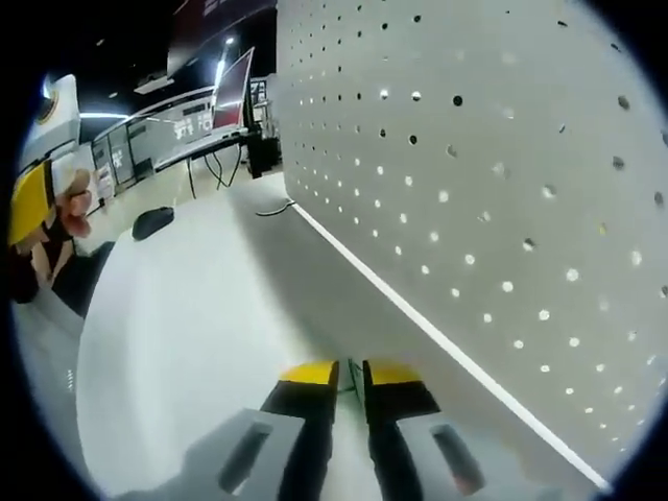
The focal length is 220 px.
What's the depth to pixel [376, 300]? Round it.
I'd estimate 18 centimeters.

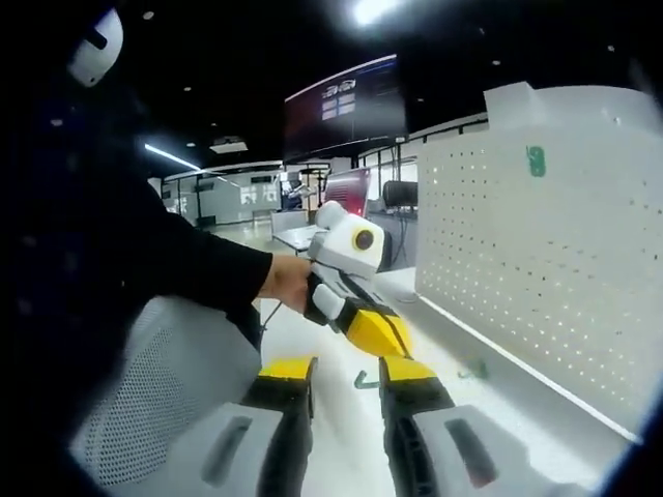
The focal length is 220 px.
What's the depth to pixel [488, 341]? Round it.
I'd estimate 31 centimeters.

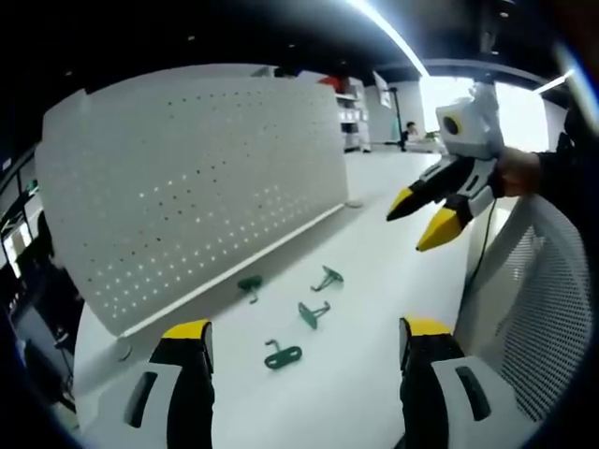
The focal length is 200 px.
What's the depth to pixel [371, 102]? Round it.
I'd estimate 434 centimeters.

